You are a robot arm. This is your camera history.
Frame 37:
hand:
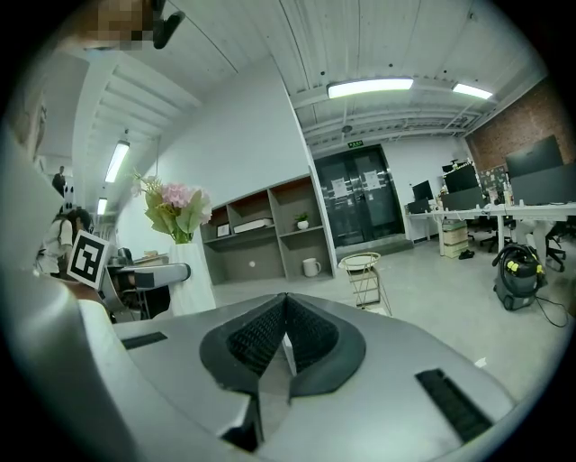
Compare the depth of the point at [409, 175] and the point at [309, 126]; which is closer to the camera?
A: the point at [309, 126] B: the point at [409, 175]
A

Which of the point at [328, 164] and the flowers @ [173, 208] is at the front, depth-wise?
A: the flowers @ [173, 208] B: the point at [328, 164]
A

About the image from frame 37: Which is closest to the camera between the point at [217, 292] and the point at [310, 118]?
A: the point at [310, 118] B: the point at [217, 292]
B

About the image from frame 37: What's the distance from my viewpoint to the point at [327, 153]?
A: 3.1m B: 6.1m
A

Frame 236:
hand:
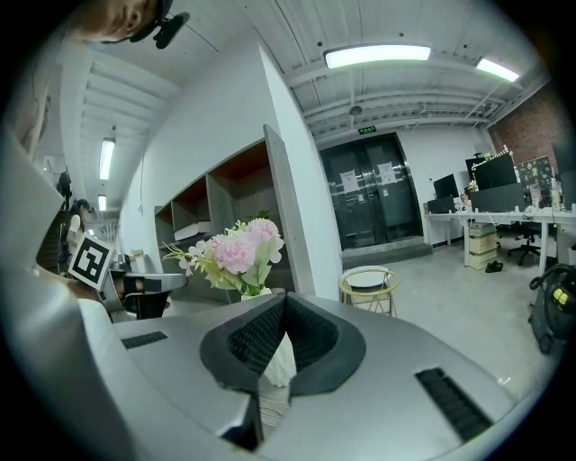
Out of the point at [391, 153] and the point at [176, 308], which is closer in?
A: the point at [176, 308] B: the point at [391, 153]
A

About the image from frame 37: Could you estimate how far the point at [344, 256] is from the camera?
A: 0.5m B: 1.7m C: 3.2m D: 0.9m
C

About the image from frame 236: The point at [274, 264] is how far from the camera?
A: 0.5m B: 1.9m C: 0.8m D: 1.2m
A

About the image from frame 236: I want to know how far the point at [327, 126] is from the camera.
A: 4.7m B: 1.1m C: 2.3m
C

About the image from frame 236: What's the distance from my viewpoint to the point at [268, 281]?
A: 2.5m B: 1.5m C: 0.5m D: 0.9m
C

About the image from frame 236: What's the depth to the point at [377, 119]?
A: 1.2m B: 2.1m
B

